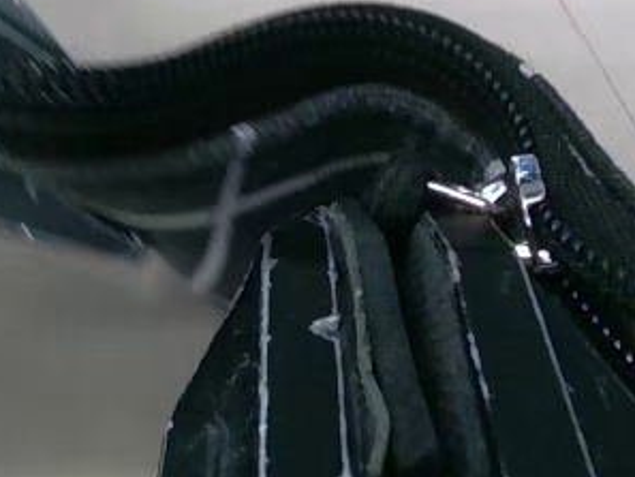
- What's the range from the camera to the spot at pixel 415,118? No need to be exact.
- 9cm
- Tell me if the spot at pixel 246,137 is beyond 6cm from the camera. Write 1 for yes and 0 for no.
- 1
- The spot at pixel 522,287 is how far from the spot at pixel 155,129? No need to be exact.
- 5cm
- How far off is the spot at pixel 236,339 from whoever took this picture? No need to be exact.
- 7cm
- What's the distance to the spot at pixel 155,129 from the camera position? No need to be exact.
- 10cm
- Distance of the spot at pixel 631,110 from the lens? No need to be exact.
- 24cm
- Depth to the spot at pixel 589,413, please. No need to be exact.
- 6cm
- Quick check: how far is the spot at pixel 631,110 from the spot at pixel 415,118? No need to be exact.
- 17cm
